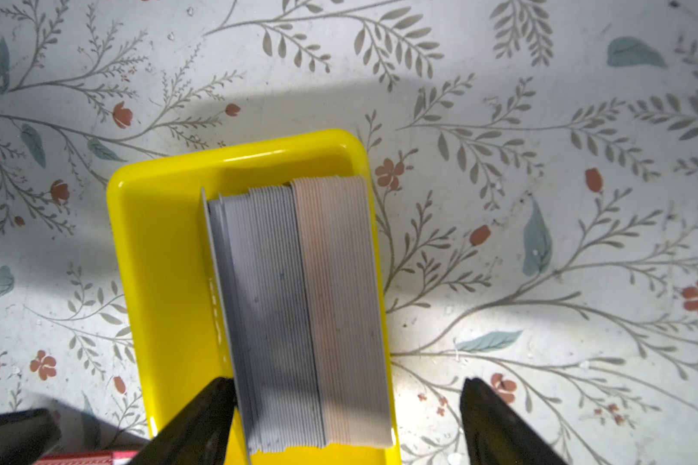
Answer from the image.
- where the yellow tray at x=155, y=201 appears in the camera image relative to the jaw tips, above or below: Above.
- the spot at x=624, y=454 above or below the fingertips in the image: Below.
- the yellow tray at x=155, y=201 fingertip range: 9 centimeters.
